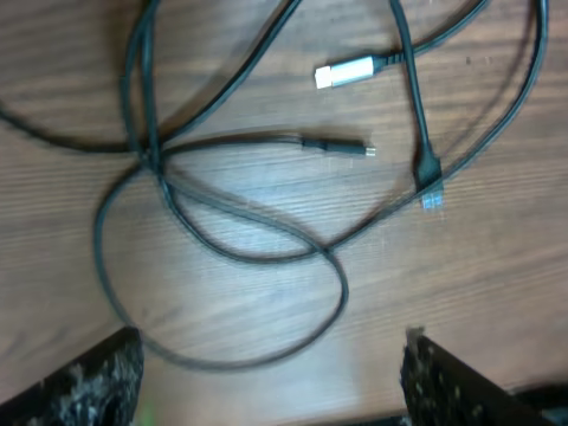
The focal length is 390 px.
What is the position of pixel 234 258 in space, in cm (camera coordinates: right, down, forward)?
(-3.2, 3.0, 24.9)

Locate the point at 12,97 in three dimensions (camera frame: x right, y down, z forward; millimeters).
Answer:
(-127, -54, 176)

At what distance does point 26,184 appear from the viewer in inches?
7.91

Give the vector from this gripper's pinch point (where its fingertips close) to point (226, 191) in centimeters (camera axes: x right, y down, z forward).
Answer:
(-3.1, -4.6, 12.6)

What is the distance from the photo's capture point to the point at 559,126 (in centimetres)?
22.7

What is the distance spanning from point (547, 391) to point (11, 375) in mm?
517

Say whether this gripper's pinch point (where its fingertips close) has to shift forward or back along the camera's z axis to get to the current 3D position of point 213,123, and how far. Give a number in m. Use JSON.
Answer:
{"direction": "forward", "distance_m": 0.102}

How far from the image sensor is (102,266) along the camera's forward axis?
0.239 m

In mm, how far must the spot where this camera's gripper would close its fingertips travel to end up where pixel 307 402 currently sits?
311

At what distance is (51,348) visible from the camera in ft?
0.906

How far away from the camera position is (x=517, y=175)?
244 millimetres

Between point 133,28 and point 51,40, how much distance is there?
3.6 cm

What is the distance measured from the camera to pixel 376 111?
20.5 centimetres

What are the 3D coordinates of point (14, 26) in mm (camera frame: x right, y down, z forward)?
(-115, -79, 160)

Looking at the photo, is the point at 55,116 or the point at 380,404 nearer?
the point at 55,116

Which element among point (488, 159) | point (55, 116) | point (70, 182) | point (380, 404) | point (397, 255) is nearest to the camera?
point (55, 116)

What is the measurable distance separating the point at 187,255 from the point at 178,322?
6.5cm

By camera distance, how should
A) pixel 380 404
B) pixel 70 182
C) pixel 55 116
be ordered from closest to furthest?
pixel 55 116
pixel 70 182
pixel 380 404

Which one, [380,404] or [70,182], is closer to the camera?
[70,182]

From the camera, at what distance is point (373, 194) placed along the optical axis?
9.33 inches

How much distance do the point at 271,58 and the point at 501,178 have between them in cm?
16.4

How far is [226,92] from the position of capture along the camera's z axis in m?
0.187

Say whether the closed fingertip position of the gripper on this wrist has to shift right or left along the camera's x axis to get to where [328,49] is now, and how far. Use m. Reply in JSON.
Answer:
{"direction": "right", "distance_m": 0.024}

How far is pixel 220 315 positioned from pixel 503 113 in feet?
0.735

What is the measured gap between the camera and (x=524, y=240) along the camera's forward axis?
0.280 metres

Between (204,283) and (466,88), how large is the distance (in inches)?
7.79

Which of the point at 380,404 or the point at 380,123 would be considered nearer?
the point at 380,123
